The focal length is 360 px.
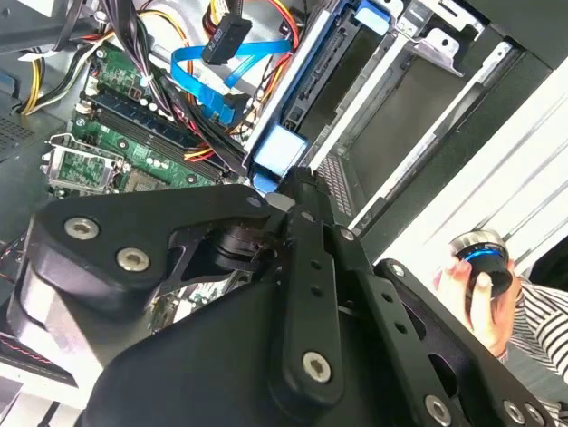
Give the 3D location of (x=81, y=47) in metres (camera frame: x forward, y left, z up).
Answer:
(0.309, 0.178, 0.146)

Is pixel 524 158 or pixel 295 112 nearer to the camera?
pixel 295 112

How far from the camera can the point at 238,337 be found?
0.228 ft

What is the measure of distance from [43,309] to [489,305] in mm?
439

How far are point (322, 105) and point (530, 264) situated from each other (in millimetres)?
398

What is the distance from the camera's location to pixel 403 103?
0.287m

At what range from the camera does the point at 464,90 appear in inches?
6.97

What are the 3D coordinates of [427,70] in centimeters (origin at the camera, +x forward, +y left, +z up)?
(27.1, -10.8, 10.9)

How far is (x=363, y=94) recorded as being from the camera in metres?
0.192

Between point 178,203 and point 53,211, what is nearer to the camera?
point 53,211

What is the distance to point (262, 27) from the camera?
311 mm

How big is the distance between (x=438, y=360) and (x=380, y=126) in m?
0.247

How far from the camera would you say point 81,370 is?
6.5cm

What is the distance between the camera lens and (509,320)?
0.426 m

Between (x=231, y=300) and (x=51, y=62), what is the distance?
35.5 centimetres

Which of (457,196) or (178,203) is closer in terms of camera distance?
(178,203)

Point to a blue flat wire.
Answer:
(187, 82)

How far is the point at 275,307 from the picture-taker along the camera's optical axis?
0.259 feet
